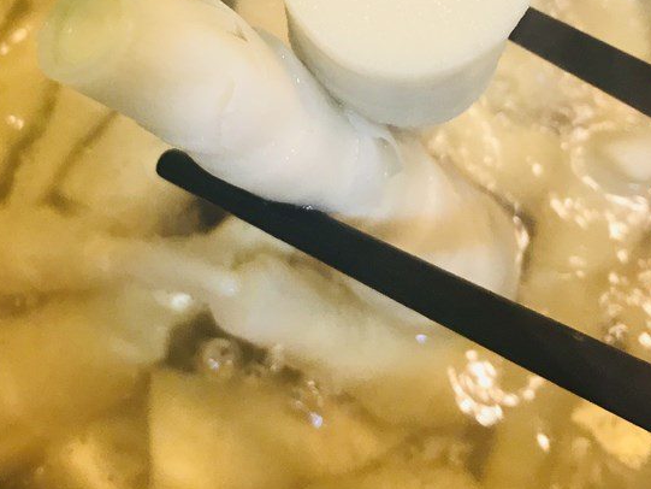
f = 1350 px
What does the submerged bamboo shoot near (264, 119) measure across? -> 0.6 inches
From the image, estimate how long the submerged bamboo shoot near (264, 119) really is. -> 2.4 inches
